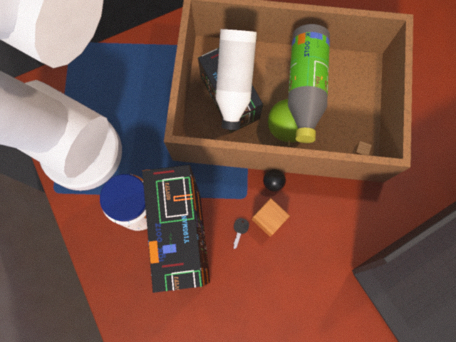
To fit around the ball at (274,179), the fingers should spread 0.038 m.
At full length, the bottle at (234,75) measures close to 0.151 m.
The distance between the camera and the ball at (274,179) comes out to 0.770 m.
